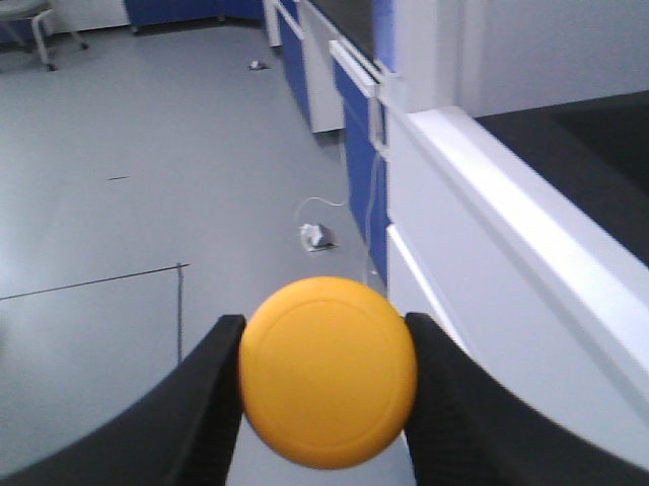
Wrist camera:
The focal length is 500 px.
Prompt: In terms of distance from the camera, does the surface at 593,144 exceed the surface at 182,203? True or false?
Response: false

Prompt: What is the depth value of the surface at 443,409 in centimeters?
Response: 9 centimetres

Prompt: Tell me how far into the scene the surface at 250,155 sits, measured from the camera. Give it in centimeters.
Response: 241 centimetres

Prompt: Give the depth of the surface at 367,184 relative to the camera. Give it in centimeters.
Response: 146 centimetres

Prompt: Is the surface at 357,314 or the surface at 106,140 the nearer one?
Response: the surface at 357,314

